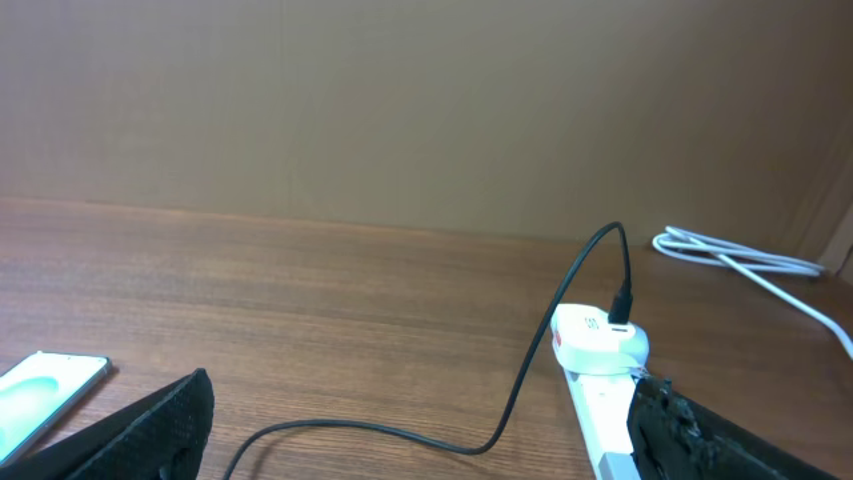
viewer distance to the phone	321 mm
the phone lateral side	left
